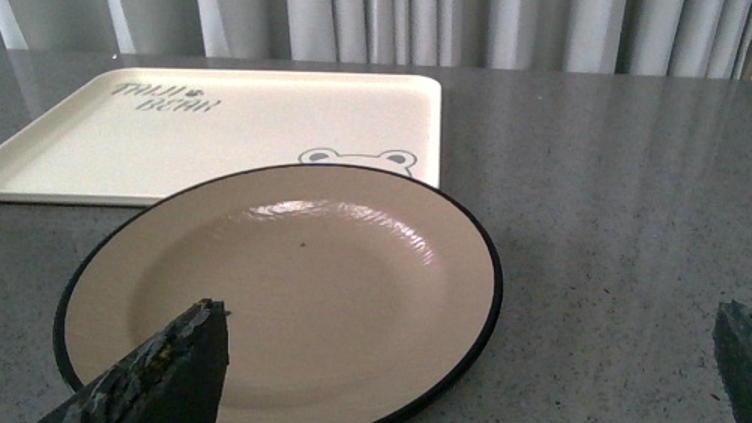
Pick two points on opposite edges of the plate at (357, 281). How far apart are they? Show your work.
Real size ≈ 21.0 cm
Edge pixels: (55, 349), (501, 275)
Size in pixels = √((501 - 55)² + (349 - 275)²) = 452 px
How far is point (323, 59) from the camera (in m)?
0.71
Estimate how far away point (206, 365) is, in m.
0.09
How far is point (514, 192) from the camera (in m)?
0.47
